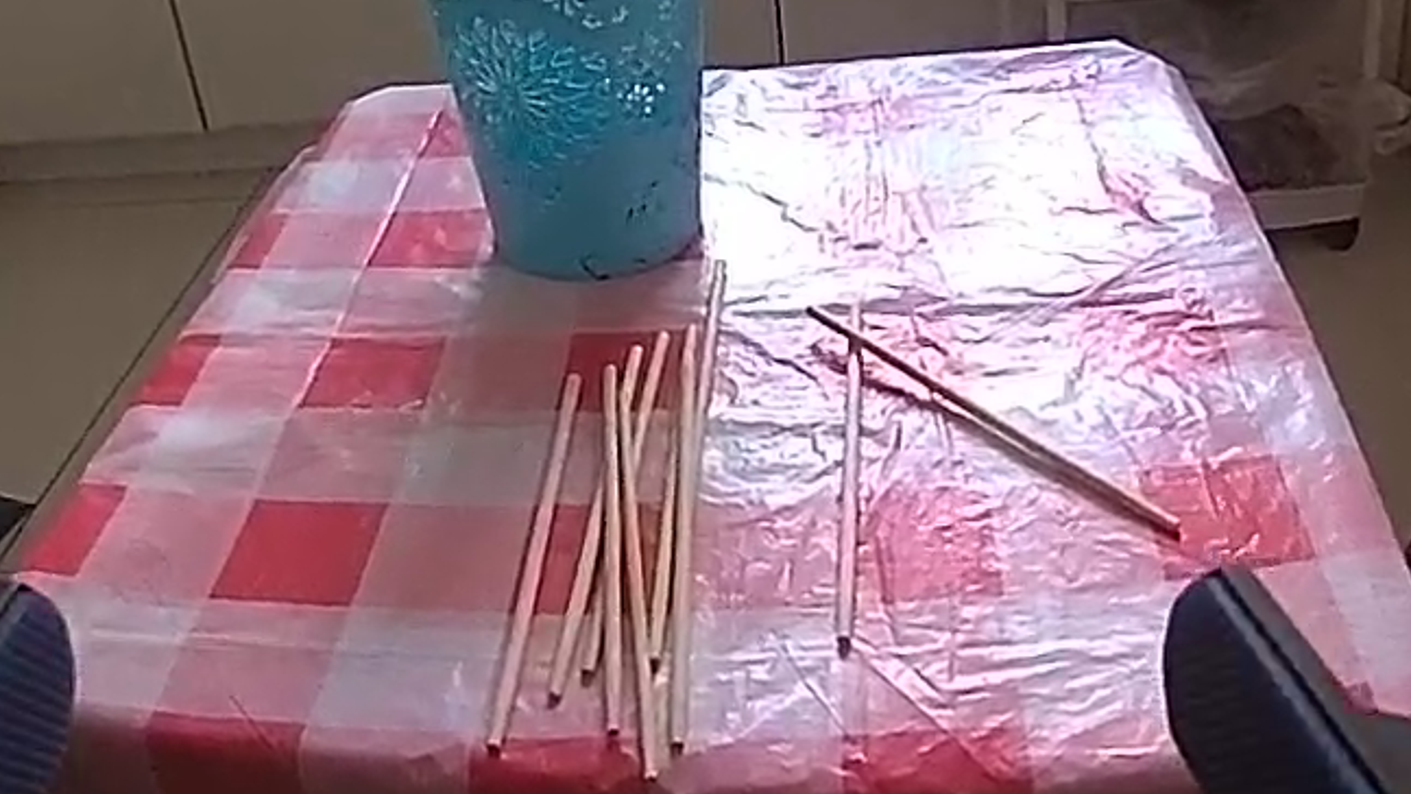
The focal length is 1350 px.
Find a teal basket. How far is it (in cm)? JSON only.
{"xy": [570, 103], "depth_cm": 57.5}
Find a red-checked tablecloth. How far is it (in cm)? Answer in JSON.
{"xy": [374, 504], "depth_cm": 50.0}
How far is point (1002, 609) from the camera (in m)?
0.41
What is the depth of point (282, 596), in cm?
45.7
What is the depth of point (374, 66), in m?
1.63
